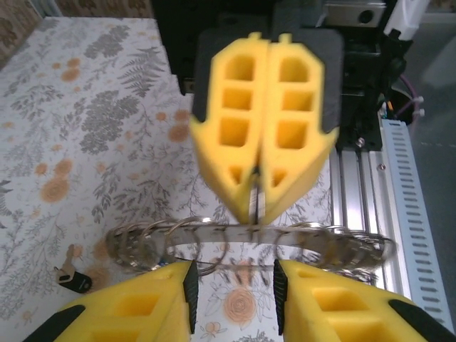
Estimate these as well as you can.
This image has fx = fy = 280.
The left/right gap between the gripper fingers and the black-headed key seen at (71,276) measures 21.5 cm left.
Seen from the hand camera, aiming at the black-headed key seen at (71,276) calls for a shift down.
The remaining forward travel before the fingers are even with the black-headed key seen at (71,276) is 19.9 cm.
